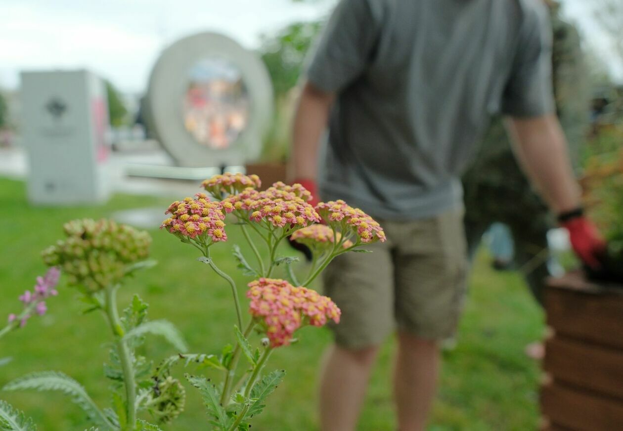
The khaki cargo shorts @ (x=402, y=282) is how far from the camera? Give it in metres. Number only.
2.456
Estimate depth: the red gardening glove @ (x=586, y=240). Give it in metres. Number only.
2.456
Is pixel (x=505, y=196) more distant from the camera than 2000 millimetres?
Yes
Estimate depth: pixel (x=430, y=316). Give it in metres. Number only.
2.454
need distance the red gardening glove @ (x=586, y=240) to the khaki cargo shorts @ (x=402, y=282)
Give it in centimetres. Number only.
60.0
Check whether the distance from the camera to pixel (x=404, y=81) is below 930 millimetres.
No
